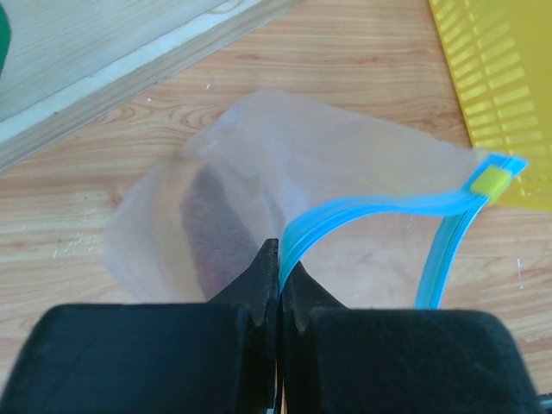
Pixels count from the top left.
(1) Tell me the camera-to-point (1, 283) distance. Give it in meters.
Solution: 0.335 m or so.
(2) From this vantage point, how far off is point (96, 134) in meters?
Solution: It's 0.350 m away.
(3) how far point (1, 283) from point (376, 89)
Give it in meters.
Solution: I get 0.458 m.
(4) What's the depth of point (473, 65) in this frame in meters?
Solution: 0.367 m.
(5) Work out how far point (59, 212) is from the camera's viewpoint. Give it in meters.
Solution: The camera is 0.344 m from point (59, 212).
